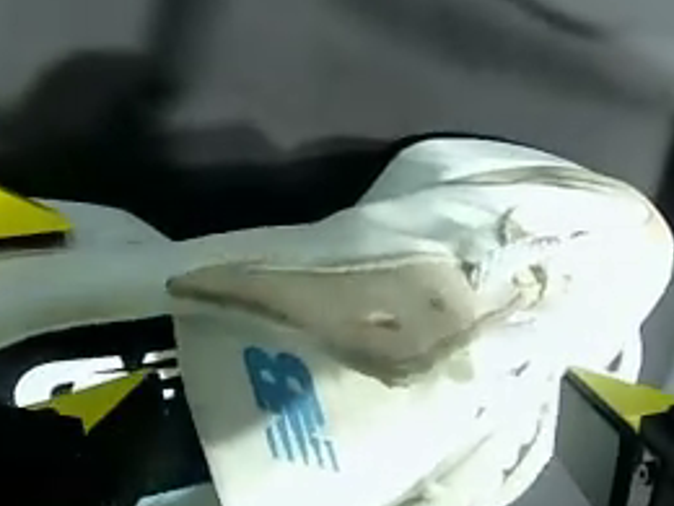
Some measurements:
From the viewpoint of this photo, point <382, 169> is 204 millimetres away.
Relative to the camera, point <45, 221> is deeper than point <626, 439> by 49 millimetres.
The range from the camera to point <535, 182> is 168 millimetres.
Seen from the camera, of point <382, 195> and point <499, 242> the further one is point <382, 195>.
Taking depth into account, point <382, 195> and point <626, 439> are 129 millimetres apart.
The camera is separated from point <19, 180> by 157 millimetres.
